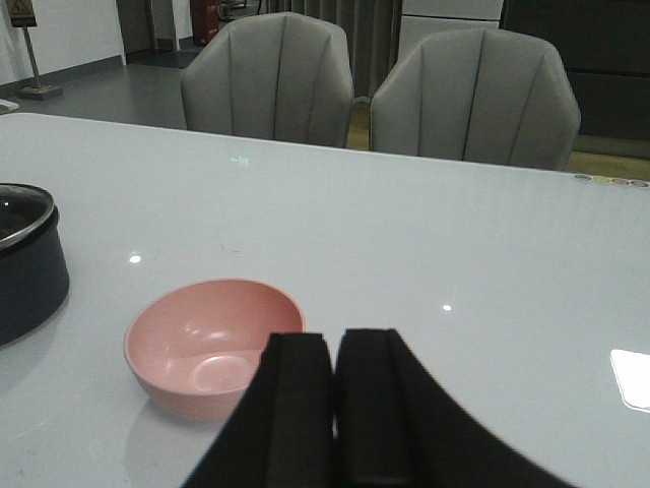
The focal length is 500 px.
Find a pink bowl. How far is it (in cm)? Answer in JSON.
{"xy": [195, 345], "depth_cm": 42.9}
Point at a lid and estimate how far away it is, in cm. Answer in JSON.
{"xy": [25, 205], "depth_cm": 51.5}
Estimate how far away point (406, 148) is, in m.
1.263
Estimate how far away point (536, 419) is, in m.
0.390
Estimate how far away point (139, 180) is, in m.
0.776
